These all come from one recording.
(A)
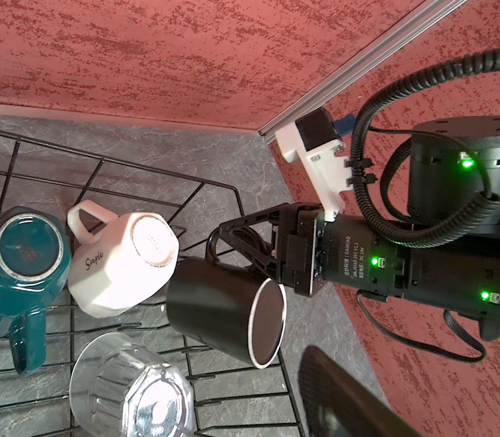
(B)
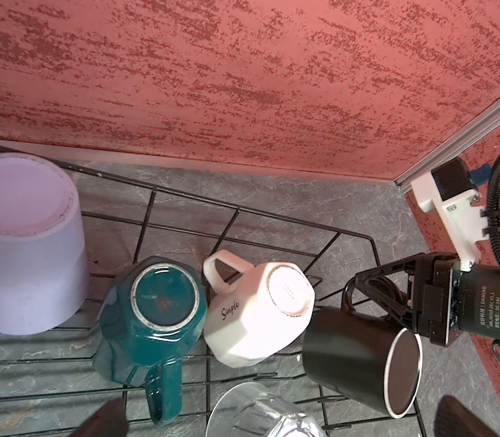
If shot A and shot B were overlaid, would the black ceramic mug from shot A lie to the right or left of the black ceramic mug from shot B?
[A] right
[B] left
B
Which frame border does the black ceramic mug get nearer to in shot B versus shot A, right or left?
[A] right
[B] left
A
